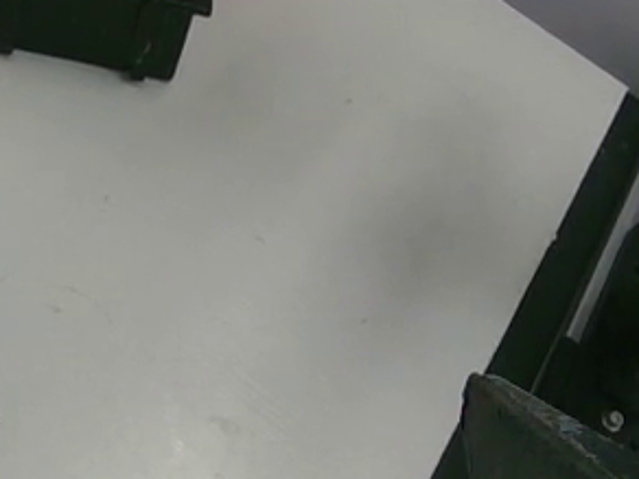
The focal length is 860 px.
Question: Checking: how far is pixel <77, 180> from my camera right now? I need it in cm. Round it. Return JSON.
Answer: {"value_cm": 53}

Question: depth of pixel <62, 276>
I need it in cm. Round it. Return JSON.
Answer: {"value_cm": 49}

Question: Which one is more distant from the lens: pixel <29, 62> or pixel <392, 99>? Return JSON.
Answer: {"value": "pixel <392, 99>"}

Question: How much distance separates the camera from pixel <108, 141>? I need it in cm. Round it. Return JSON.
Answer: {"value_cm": 55}

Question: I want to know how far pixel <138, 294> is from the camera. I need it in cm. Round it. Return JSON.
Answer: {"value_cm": 50}

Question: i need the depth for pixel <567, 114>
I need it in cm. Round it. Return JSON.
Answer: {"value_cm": 74}

